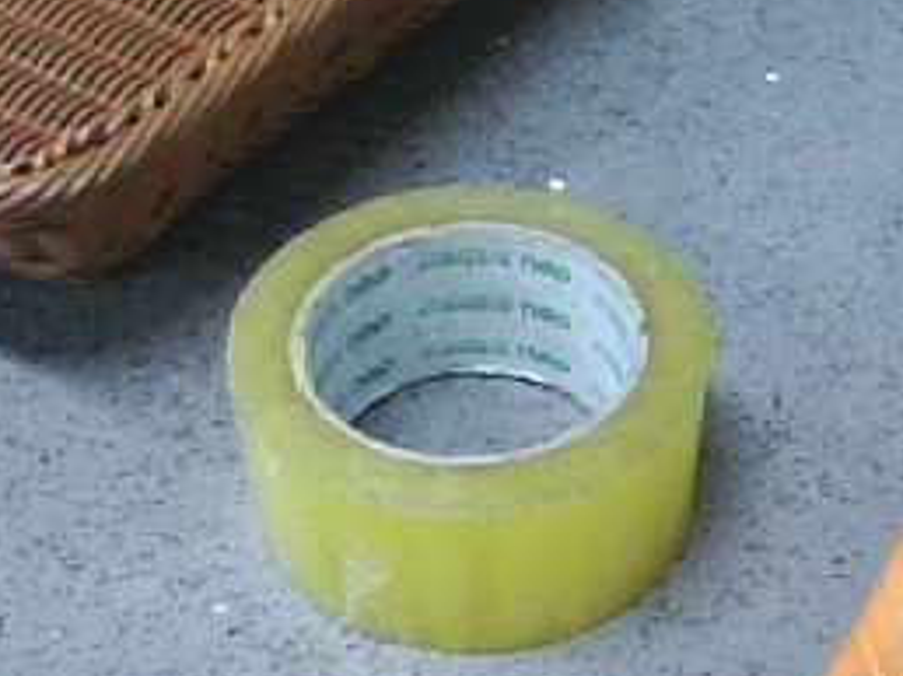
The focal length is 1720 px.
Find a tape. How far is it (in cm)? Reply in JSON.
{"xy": [463, 281], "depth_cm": 43.2}
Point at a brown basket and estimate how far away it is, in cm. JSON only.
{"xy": [12, 5], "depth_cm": 54.9}
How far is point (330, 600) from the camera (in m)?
0.400
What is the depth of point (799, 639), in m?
0.397
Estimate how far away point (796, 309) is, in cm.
46.9
